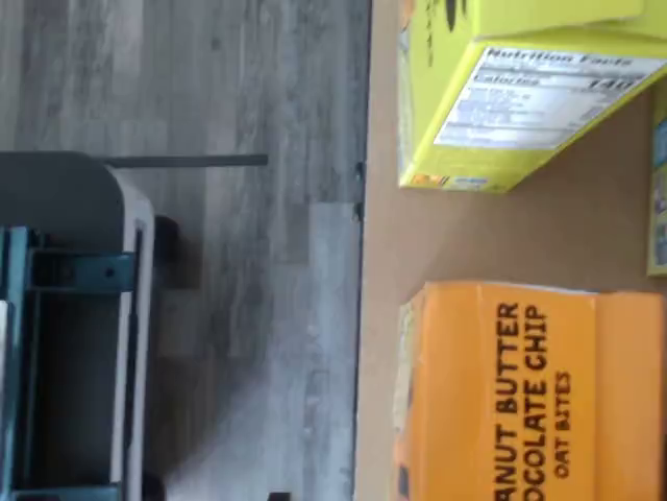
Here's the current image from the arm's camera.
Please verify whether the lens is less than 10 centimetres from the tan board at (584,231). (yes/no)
No.
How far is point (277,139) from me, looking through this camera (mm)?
1043 millimetres.
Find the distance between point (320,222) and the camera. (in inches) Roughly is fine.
40 inches.
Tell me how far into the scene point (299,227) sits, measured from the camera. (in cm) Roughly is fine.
102 centimetres.
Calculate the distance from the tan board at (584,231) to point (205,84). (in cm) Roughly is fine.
90 centimetres.
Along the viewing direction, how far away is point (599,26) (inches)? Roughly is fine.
5 inches.
